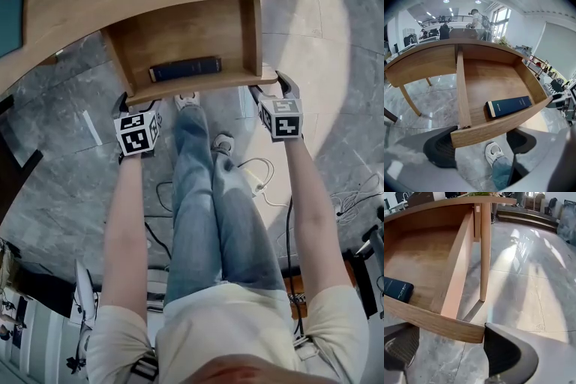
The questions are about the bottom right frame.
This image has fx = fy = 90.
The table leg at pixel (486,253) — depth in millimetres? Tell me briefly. Somewhere near 304 millimeters.
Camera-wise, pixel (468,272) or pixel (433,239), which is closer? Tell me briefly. Going with pixel (433,239).
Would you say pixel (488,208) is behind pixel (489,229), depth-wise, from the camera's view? No.
